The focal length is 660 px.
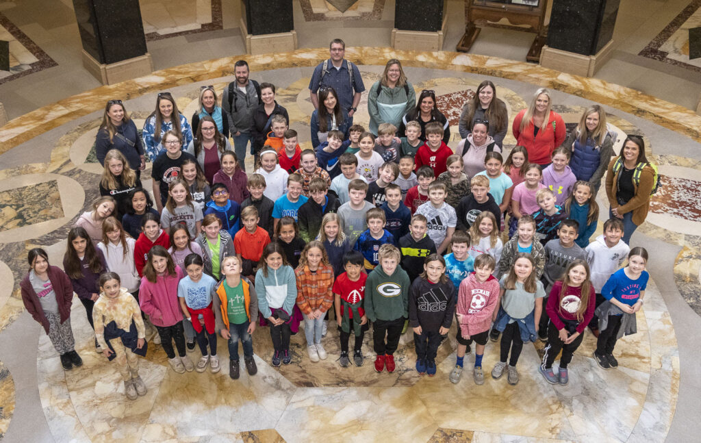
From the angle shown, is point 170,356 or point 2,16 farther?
point 2,16

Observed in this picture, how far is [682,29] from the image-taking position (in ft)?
42.8

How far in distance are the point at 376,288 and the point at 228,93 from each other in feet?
12.2

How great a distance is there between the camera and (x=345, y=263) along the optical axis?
5.87 m

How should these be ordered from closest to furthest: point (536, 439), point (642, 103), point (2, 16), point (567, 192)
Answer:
1. point (536, 439)
2. point (567, 192)
3. point (642, 103)
4. point (2, 16)

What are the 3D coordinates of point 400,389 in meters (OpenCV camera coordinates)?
(0.47, 1.57, 6.16)

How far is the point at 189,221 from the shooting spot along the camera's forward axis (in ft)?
21.4

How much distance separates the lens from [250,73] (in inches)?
471

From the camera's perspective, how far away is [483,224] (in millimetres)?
6023

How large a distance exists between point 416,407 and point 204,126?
12.0ft

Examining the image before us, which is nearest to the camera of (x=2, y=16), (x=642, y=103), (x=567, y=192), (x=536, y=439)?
(x=536, y=439)

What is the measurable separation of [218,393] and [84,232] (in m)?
1.90

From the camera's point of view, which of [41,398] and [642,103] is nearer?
[41,398]

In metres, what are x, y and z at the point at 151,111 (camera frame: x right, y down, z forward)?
(-3.30, -1.83, 10.92)

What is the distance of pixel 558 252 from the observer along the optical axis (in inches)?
239

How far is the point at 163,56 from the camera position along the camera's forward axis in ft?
41.5

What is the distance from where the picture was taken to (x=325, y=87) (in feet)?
27.4

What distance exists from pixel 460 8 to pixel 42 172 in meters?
9.39

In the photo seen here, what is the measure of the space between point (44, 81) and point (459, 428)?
32.3ft

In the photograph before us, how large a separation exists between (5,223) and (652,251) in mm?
8054

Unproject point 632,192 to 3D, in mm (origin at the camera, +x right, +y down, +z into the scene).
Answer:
(2931, -306, 6848)

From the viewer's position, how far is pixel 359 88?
877cm
